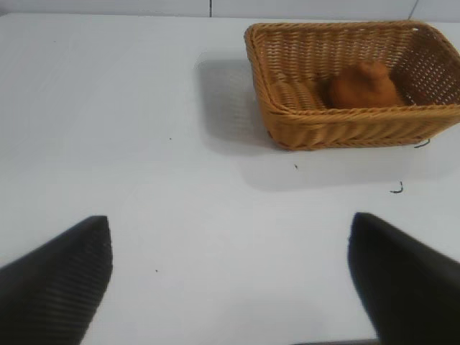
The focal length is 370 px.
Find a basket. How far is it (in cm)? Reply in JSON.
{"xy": [345, 126], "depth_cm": 42.1}
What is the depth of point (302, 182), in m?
0.447
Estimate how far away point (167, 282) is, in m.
0.361
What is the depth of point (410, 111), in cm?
41.1
